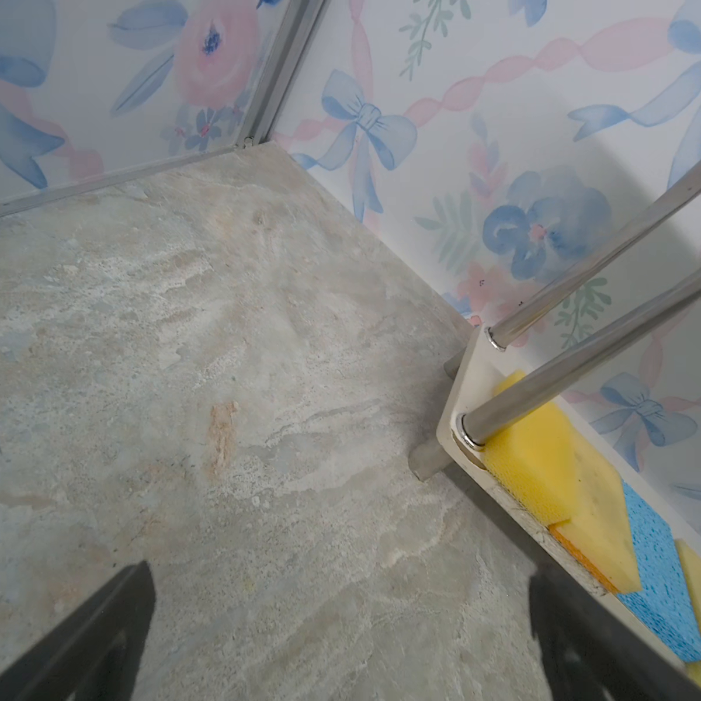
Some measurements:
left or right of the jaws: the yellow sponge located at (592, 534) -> right
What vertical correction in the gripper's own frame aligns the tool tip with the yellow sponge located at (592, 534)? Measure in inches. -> down 5.8 inches
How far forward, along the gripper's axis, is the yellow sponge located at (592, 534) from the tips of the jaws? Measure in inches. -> 5.5 inches
